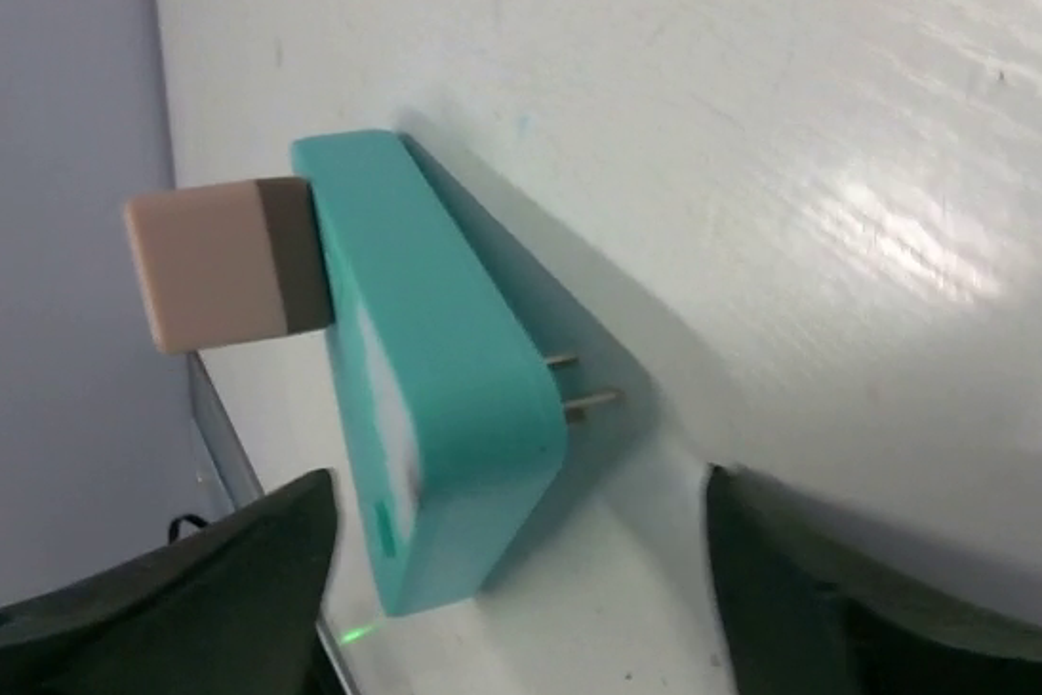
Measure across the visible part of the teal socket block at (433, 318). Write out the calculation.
True span ≈ 12.7 cm
Edges: (396, 136), (486, 576)
Span in the image = sqrt((486 - 396)^2 + (576 - 136)^2) = 449 px
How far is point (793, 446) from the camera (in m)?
0.130
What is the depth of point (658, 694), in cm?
18.2
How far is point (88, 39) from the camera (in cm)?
45.4
